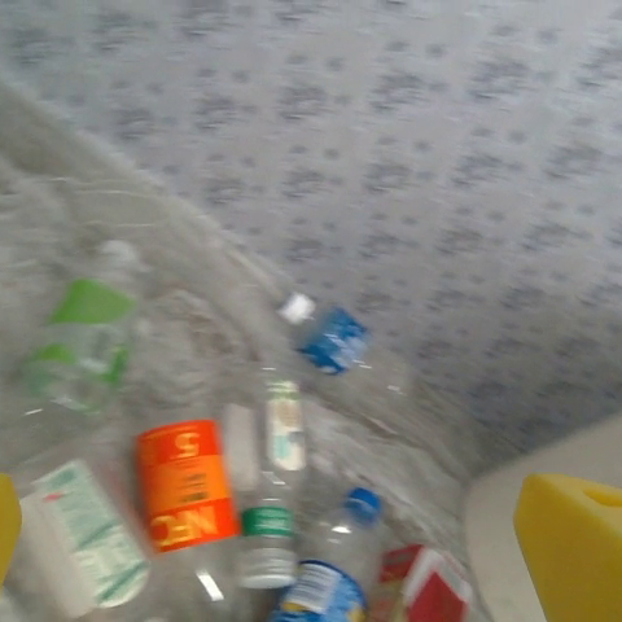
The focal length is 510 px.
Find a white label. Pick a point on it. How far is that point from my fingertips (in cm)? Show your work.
Where the fingertips would meet: pixel (266, 503), depth ≈ 9.3 cm
White label: pixel (110, 563), depth ≈ 26.3 cm
Ahead = object depth − fingertip depth = 26.3 − 9.3 = 17.0 cm
Right of the fingertips ≈ -7.9 cm
Down from the fingertips ≈ 9.6 cm
Straight-line distance = √(ahead² + right² + down²) = √(17.0² + (-7.9)² + 9.6²) = 21.1 cm
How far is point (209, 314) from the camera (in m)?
0.495
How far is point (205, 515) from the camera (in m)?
0.313
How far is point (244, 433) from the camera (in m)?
0.399
